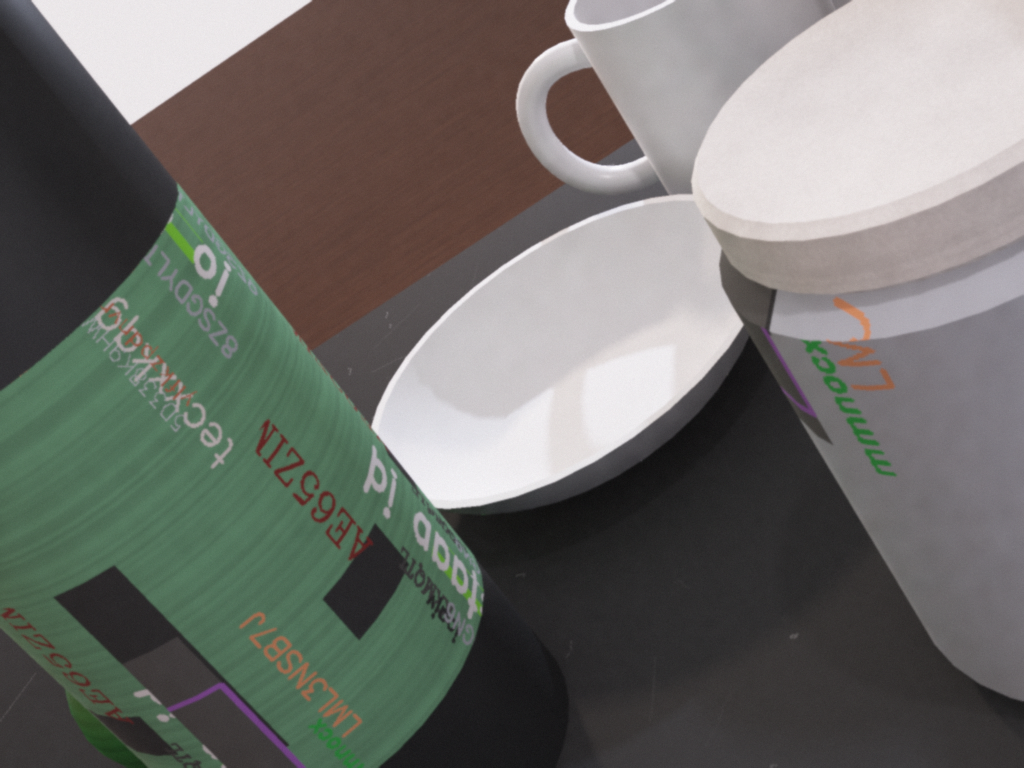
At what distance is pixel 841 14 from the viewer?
0.901 ft

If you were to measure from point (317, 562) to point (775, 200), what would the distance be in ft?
0.399

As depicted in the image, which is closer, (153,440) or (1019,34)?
(1019,34)

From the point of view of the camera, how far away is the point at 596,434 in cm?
43.4

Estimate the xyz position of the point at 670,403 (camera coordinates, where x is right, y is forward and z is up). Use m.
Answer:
(0.041, 0.380, -0.005)

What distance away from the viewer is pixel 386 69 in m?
3.725

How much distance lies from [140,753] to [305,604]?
0.187ft

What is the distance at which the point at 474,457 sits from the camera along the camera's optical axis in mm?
456

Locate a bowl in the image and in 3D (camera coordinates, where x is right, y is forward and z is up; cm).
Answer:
(566,362), at (1.8, 47.5, 0.7)

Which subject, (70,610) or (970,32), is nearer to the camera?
(970,32)

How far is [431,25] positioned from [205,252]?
3.633 metres

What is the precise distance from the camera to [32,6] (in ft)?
0.905

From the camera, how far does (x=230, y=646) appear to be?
292 millimetres

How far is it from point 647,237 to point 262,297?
0.197m

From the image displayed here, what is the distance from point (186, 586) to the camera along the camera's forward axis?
0.284 meters

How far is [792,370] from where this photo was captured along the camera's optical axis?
9.83 inches

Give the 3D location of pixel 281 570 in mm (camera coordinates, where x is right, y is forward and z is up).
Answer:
(-46, 292, -37)

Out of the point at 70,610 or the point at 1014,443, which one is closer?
the point at 1014,443
